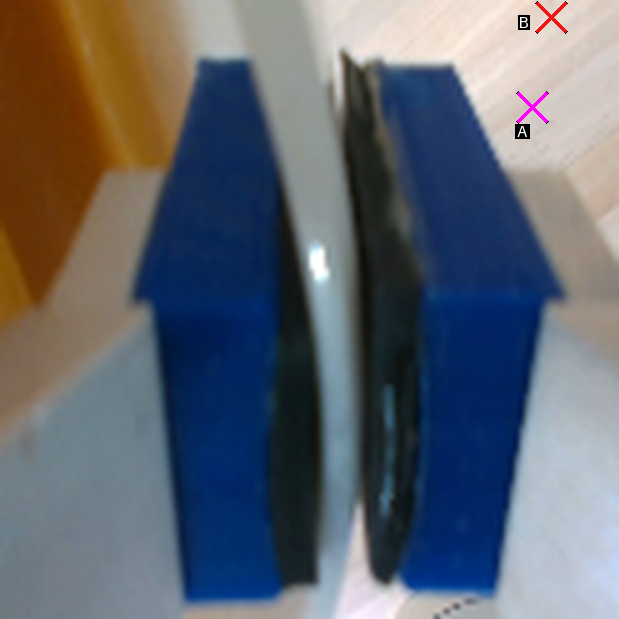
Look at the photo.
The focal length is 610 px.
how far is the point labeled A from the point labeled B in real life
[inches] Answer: ~1.3 in
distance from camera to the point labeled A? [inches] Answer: The camera is 12.1 in from the point labeled A.
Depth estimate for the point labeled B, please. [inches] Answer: Estimated at 11.3 in.
